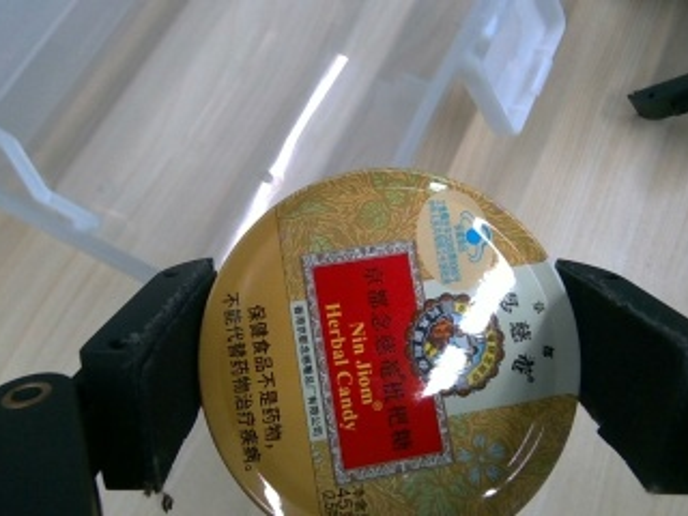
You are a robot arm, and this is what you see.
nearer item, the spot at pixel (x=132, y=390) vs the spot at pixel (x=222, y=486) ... spot at pixel (x=132, y=390)
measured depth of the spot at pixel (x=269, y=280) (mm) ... 79
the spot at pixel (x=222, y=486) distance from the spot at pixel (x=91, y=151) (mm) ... 195
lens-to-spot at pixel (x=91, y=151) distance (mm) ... 264
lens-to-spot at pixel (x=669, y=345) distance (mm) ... 68
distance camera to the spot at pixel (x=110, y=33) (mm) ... 286
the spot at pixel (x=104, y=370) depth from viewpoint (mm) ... 64
